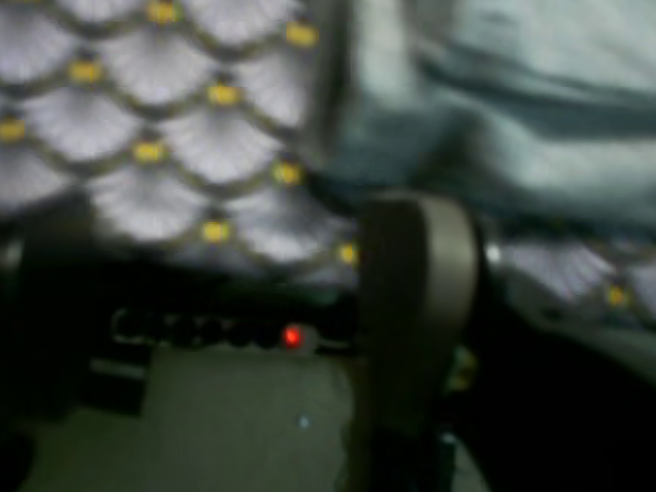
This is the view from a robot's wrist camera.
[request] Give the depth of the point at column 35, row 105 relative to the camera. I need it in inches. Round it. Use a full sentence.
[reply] The point at column 35, row 105 lies at roughly 6 inches from the camera.
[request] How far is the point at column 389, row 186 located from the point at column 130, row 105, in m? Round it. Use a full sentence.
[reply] Between the point at column 389, row 186 and the point at column 130, row 105, the distance is 0.08 meters.
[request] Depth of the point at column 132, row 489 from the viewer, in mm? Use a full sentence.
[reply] The distance between the lens and the point at column 132, row 489 is 923 millimeters.
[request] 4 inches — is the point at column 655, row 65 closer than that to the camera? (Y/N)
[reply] N.
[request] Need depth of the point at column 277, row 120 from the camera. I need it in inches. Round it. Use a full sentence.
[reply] From where the picture was taken, the point at column 277, row 120 is about 6 inches away.
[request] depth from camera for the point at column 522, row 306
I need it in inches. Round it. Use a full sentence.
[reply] From the lens, the point at column 522, row 306 is about 3 inches away.
